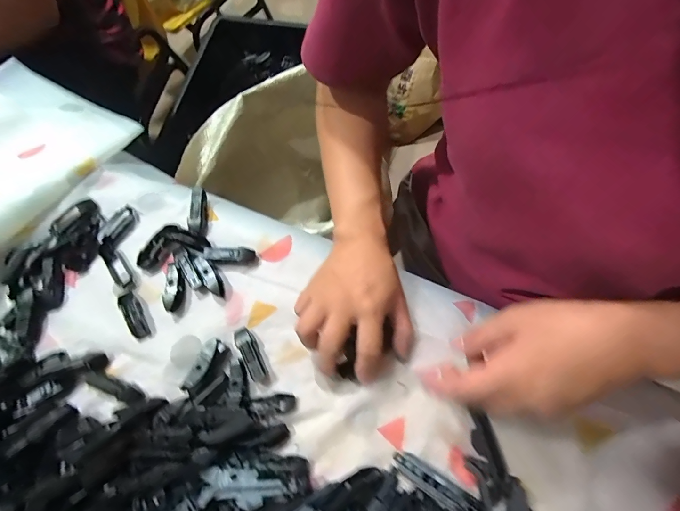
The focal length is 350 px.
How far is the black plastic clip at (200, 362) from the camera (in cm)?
33.0
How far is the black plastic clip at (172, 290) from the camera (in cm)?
36.6
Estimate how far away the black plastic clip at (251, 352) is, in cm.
33.5
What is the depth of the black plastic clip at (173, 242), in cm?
38.1
